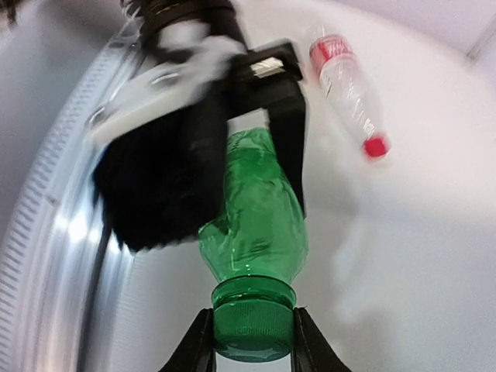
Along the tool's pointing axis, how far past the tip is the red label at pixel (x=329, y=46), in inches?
12.4 in.
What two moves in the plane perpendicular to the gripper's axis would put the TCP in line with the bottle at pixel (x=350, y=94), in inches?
Right: 5.5 in, up: 2.4 in.
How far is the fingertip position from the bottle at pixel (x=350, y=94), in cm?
32.7 cm.
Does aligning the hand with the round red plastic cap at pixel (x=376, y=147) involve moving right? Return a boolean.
True
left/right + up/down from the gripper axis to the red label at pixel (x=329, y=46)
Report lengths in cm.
Right: 11.4 cm, up: 12.7 cm.
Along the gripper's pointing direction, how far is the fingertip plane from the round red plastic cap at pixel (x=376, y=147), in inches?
8.5 in.
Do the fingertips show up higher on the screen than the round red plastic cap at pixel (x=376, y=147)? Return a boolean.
False.
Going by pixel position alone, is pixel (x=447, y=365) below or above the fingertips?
Below.
